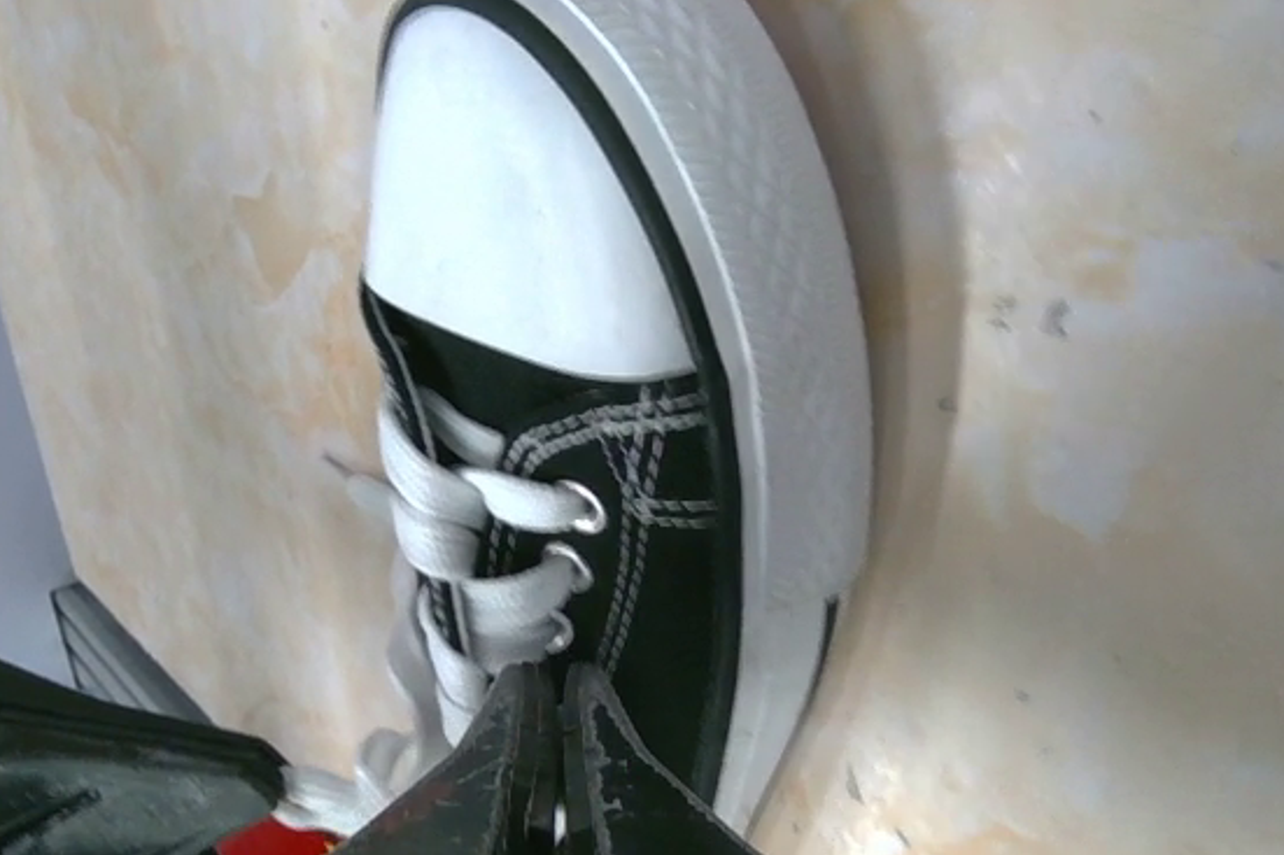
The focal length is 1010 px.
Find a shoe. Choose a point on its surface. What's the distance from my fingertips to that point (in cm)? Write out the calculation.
Where the fingertips would meet: pixel (558, 684), depth: about 14.9 cm
Shoe: pixel (609, 294), depth: about 13.1 cm
Forward = object depth - fingertip depth = 13.1 - 14.9 = -1.8 cm
Right of the fingertips: about 0.7 cm
Down from the fingertips: about -5.3 cm
Straight-line distance = sqrt(forward^2 + right^2 + down^2) = sqrt((-1.8)^2 + 0.7^2 + (-5.3)^2) = 5.6 cm
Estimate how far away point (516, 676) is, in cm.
13.5
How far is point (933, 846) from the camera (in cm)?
16.7
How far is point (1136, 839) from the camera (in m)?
0.14
